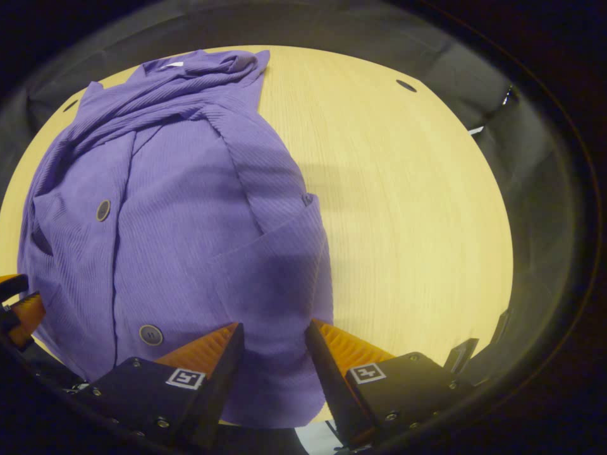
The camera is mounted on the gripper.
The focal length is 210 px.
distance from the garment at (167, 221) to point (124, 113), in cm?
17.3 cm

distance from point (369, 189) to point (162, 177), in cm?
18.2 cm

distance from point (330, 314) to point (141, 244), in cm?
15.6 cm

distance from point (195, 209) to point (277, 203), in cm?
6.2 cm

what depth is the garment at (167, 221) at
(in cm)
12.8 cm

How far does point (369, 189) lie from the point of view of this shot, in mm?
175 mm

